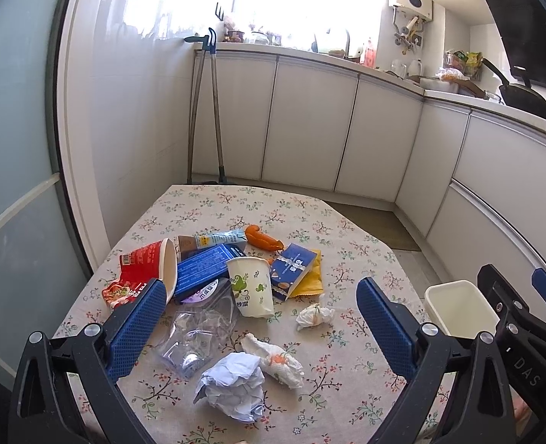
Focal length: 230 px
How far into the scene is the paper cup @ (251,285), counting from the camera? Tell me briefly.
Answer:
The depth is 11.9 in.
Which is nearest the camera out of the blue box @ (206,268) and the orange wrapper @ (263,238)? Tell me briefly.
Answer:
Looks like the blue box.
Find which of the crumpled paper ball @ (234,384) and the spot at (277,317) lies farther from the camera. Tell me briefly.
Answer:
I think the spot at (277,317).
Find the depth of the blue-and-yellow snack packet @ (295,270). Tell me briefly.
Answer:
Maybe 15.2 in.
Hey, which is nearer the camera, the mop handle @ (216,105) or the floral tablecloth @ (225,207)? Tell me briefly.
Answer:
The floral tablecloth, it seems.
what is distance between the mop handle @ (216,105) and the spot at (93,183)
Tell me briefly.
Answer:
My estimate is 26.2 in.
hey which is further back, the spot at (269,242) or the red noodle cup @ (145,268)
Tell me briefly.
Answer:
The spot at (269,242) is further away.
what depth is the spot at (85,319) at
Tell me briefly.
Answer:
Depth: 9.6 in.
